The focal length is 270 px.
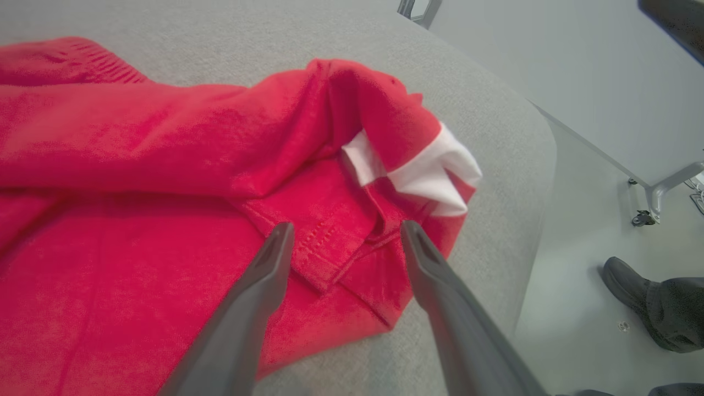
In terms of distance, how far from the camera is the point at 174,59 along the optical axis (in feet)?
0.648

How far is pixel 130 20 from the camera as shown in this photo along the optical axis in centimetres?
21.1

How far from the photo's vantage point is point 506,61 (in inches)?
35.82

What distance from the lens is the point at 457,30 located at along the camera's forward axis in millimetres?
926
